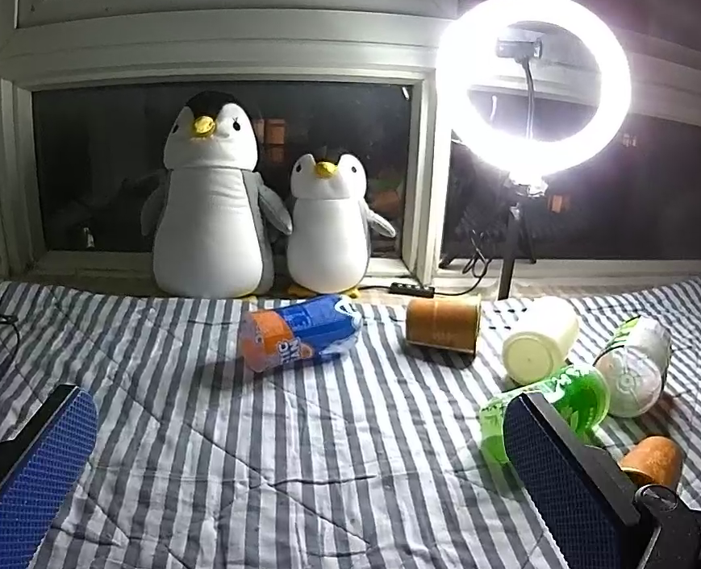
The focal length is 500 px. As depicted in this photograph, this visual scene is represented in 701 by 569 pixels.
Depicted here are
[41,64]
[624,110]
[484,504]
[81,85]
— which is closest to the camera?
[484,504]

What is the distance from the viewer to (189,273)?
66.5 cm

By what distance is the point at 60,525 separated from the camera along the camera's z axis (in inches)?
11.76

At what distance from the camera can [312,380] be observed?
526 mm

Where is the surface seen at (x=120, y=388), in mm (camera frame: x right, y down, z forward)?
(-239, 113, 477)

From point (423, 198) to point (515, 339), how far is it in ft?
1.089

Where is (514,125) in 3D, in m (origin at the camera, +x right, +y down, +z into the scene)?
(0.264, -0.246, 0.731)

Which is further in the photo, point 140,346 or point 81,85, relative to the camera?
point 81,85

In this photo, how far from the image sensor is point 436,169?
755 mm

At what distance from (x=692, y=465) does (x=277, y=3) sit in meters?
0.774

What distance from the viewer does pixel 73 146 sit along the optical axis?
2.389ft

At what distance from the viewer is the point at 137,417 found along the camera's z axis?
43.6 cm

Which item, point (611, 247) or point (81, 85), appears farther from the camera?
point (611, 247)

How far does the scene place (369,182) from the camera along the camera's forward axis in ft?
2.632

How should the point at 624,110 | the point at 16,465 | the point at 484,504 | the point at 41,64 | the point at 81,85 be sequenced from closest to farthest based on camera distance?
the point at 16,465, the point at 484,504, the point at 624,110, the point at 41,64, the point at 81,85

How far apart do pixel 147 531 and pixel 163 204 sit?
48.4 centimetres

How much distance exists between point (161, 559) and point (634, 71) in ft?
3.075

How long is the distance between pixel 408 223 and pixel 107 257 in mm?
524

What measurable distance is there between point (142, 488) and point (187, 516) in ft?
0.160

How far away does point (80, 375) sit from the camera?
0.481m

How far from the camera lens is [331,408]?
48.5 centimetres

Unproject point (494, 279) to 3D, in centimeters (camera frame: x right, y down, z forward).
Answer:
(24.6, -0.6, 82.3)
